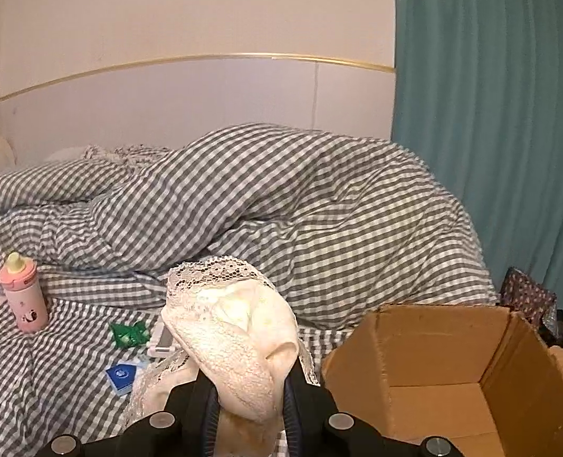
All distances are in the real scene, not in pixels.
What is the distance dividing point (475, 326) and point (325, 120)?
109.1 cm

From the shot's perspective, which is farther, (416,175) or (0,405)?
(416,175)

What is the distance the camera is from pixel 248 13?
1.146 m

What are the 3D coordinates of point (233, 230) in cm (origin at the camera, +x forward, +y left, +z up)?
(54.7, 8.1, -0.2)

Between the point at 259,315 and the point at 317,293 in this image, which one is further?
the point at 317,293

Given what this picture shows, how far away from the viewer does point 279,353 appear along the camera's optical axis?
100 millimetres

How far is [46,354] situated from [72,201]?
1.211 ft

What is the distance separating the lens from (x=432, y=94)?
1.262 m

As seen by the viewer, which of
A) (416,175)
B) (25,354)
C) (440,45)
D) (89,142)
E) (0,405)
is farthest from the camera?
(89,142)

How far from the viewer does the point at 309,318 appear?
53.9 cm

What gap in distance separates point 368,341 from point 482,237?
156.5 centimetres

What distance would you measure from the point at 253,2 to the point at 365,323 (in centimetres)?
132.4

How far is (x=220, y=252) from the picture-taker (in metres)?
0.558

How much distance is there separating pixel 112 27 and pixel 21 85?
645mm

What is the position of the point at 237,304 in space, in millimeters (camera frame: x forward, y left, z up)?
(106, 15, -25)

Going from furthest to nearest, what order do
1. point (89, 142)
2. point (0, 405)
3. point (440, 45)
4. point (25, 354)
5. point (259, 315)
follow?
point (89, 142)
point (440, 45)
point (25, 354)
point (0, 405)
point (259, 315)

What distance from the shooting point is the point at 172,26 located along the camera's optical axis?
3.829 feet

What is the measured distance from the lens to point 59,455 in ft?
0.152

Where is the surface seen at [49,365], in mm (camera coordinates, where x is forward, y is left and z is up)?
(411, 390, -221)

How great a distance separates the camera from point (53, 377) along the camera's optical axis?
1.274 ft

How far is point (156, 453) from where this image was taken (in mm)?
57

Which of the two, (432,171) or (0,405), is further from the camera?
(432,171)

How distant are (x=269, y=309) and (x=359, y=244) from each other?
17.25 inches
